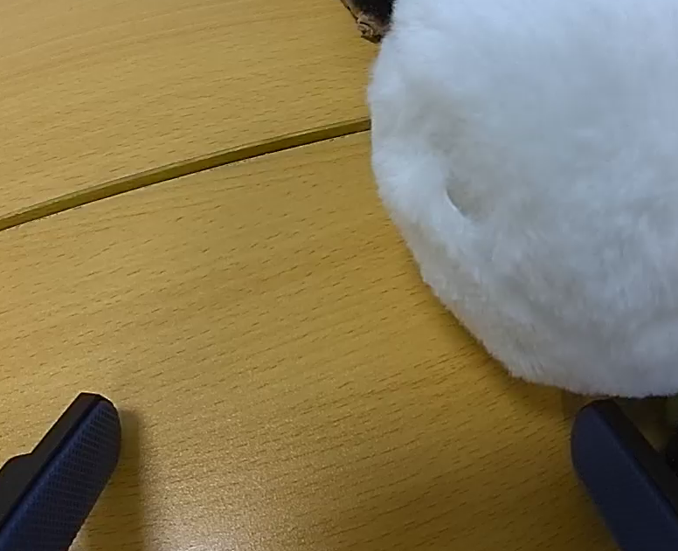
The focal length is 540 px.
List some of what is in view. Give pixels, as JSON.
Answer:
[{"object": "white-and-black panda plush", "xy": [620, 102]}]

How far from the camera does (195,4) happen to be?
22.8cm

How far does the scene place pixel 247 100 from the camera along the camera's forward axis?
187 mm

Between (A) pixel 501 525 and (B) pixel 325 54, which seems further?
(B) pixel 325 54

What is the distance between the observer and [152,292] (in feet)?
0.472

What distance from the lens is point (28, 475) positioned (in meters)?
0.073

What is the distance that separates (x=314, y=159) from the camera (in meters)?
0.171

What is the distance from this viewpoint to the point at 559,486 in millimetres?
115

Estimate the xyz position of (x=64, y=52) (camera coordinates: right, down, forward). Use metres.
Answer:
(-0.128, -0.101, 0.210)

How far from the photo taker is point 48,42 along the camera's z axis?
21.7 cm

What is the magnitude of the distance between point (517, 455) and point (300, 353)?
0.060 meters

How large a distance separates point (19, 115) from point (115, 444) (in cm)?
15.5

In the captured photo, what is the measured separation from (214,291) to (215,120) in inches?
2.76

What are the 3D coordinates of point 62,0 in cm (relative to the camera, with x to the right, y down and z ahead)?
(-15.5, -15.0, 24.2)

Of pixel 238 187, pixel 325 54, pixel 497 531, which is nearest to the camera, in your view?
pixel 497 531

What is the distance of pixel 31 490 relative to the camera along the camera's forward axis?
0.070 m

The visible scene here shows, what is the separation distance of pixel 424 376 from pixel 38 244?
0.124m

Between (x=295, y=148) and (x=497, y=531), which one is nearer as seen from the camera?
(x=497, y=531)
